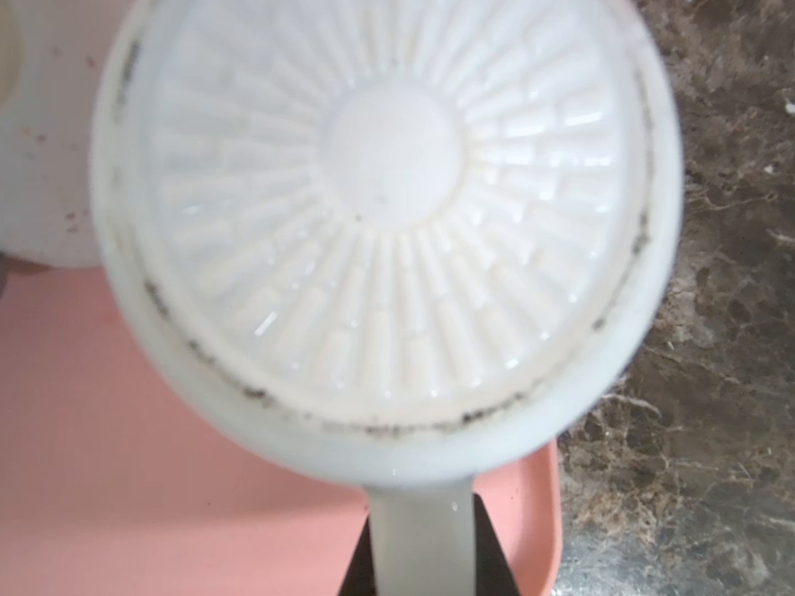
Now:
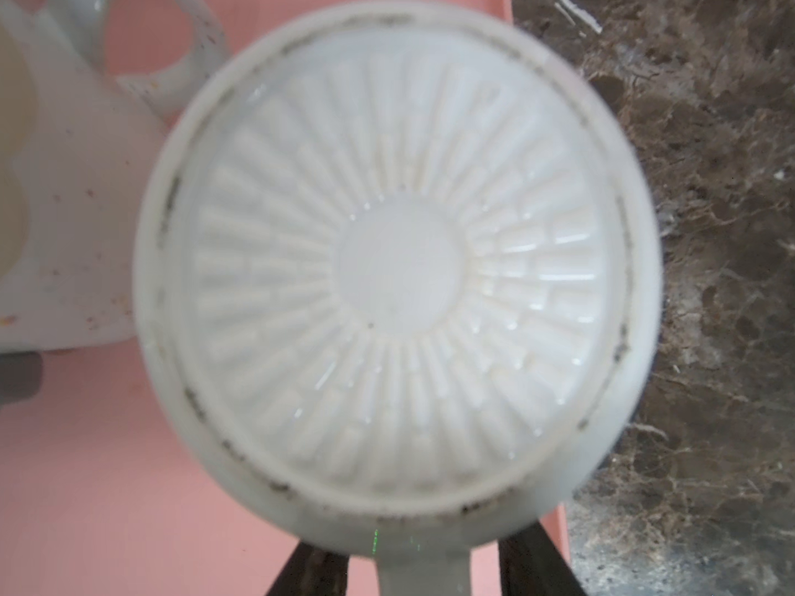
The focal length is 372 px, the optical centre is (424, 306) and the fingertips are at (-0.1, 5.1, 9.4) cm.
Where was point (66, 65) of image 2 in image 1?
out of view
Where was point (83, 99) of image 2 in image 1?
out of view
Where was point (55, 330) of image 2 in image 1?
[29, 218]
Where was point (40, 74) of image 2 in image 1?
out of view
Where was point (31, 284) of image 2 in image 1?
[8, 142]
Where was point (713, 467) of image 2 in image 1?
[705, 448]
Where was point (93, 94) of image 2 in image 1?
out of view
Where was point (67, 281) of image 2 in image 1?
[50, 153]
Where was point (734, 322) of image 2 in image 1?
[727, 305]
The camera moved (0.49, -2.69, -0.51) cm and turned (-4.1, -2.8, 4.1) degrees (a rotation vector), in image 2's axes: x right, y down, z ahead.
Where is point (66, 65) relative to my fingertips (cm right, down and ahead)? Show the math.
Same point in image 1: out of view, so can't triangulate
Estimated depth ≈ 8.5 cm
Right of the camera ≈ -8.2 cm
Down from the camera ≈ -5.2 cm
From the fingertips = (right, down, depth) − fingertips = (-8.2, -5.2, 8.5) − (-0.1, 5.1, 9.4) = (-8.1, -10.3, -0.9) cm
If I closed now, would that point be between the fingertips? no
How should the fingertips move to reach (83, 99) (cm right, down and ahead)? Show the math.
Same point in image 1: out of view, so can't triangulate
Estimated depth ≈ 8.7 cm
Right of the camera ≈ -8.0 cm
Down from the camera ≈ -4.5 cm
From the fingertips = (right, down, depth) − fingertips = (-8.0, -4.5, 8.7) − (-0.1, 5.1, 9.4) = (-7.9, -9.6, -0.7) cm
If I closed now, would that point be between the fingertips? no
